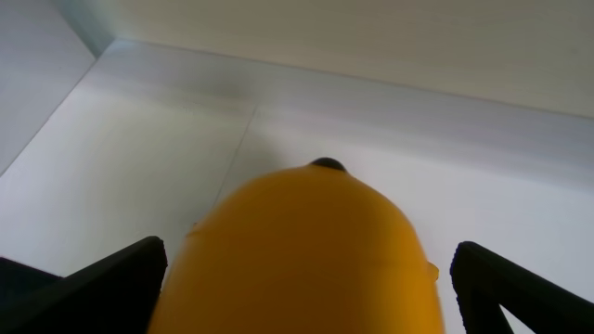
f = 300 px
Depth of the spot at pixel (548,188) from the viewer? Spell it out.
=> One hundred eighty-five millimetres
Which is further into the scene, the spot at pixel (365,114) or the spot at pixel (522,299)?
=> The spot at pixel (365,114)
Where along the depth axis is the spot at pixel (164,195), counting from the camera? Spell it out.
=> Two hundred millimetres
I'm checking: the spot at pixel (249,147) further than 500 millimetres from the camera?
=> No
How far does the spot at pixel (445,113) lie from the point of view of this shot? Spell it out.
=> Two hundred seventeen millimetres
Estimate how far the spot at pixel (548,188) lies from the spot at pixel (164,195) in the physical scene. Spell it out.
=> Two hundred forty-four millimetres
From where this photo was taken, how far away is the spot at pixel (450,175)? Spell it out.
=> One hundred ninety-three millimetres
